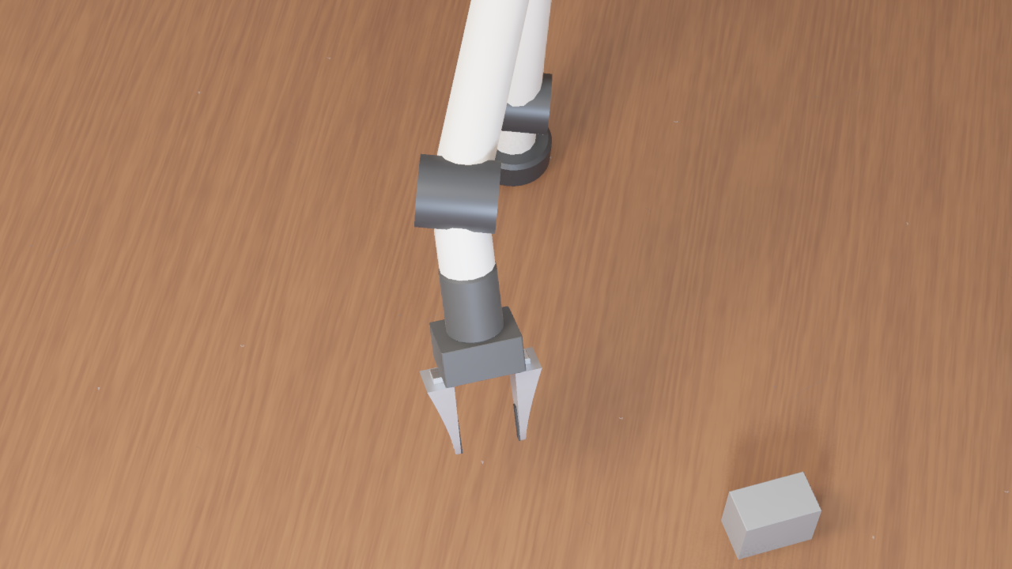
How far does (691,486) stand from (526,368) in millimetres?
261

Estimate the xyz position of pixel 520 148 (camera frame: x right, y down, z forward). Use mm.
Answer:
(15, -137, 2371)

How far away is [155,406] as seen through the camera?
222.3 cm

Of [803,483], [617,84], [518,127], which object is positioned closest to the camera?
[803,483]

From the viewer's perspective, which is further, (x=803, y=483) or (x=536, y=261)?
(x=536, y=261)

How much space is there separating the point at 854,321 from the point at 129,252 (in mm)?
720

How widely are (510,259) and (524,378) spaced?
326 mm

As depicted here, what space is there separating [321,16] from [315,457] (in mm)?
544

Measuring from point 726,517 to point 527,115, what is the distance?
0.447 m

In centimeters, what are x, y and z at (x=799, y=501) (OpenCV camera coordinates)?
(26.8, 19.8, 214.3)

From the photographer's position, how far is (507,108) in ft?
7.596

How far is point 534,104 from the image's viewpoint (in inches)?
91.10

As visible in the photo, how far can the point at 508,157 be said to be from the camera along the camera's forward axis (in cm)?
237.4

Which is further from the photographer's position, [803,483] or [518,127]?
[518,127]

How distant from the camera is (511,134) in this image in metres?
2.350

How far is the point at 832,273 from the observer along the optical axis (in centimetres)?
236.0

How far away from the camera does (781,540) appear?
85.20 inches

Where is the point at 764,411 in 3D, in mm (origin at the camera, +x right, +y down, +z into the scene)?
(248, 122, 2262)

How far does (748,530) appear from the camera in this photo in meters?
2.123

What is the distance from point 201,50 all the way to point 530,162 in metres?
0.381

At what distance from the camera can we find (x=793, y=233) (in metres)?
2.385

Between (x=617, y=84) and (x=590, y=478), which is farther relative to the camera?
(x=617, y=84)

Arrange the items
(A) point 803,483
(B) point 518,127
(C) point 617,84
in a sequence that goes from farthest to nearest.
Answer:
(C) point 617,84 → (B) point 518,127 → (A) point 803,483
